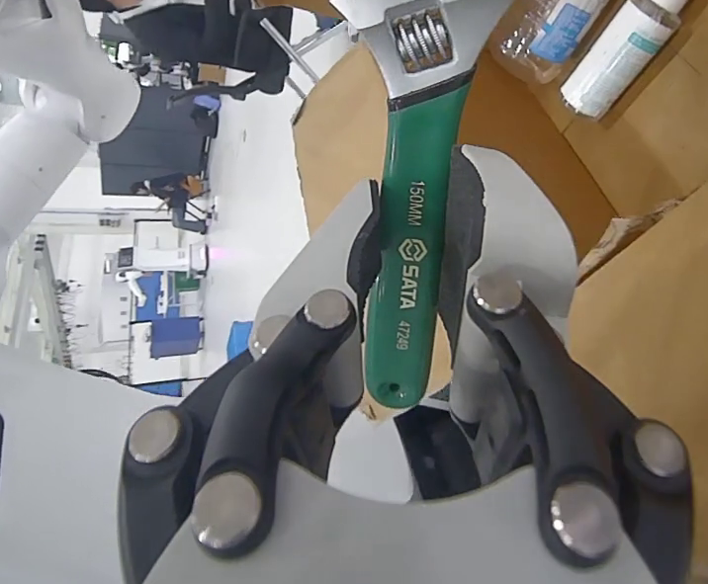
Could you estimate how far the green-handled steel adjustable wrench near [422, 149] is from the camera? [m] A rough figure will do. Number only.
0.11
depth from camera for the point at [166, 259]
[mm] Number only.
5292
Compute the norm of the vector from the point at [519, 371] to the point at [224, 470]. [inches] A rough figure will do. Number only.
2
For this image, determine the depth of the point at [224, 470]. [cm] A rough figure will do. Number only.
7
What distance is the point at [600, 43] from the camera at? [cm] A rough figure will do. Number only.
29
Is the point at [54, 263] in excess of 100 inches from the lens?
Yes
